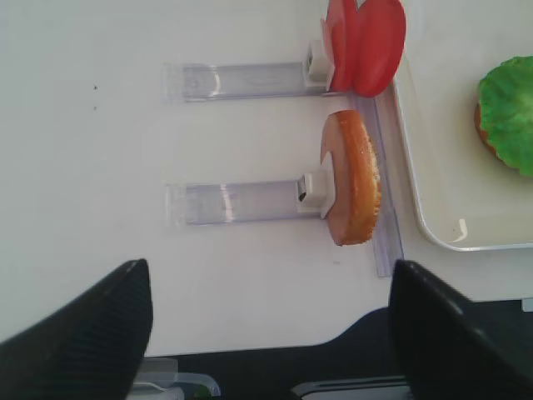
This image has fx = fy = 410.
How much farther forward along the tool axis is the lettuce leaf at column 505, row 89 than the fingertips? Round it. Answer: approximately 26 cm
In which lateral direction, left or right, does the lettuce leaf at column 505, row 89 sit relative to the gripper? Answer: right
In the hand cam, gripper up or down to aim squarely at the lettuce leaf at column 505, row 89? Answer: up
